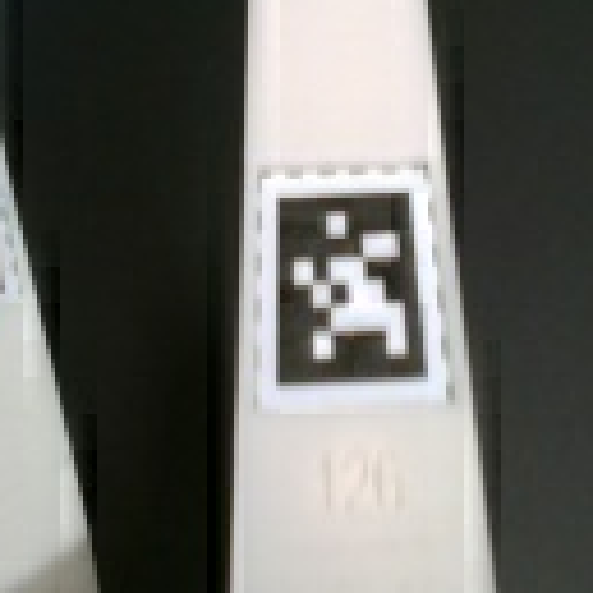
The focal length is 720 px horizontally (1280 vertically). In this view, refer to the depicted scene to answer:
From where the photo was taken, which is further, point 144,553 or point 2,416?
point 144,553

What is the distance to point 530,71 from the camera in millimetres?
239

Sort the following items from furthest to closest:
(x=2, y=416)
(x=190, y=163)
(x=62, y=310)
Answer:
(x=190, y=163)
(x=62, y=310)
(x=2, y=416)

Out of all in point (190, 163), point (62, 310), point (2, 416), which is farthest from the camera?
point (190, 163)

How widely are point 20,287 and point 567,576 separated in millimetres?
127

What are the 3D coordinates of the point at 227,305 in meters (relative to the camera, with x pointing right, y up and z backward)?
(-0.018, -0.001, -0.194)

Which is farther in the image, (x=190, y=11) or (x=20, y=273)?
(x=190, y=11)

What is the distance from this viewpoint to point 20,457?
0.136 meters

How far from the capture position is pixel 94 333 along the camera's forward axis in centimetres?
18.8

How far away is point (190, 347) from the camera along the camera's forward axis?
18.8 cm

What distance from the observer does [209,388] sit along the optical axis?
183mm

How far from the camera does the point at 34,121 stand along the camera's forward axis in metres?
0.218

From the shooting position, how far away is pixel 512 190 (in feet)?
0.709

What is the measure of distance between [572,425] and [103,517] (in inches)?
4.58

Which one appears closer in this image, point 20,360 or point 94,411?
point 20,360

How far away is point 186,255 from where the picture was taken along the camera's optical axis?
20.0 centimetres

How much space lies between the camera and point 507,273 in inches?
7.99

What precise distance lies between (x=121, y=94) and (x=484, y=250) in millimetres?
112

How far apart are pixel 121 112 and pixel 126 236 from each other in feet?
0.098

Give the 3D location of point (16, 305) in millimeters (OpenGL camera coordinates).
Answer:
(-57, -1, -150)

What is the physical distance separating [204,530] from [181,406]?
0.021 metres

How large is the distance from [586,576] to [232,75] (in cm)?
13.3

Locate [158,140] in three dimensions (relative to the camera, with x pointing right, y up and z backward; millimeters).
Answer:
(-41, 26, -218)
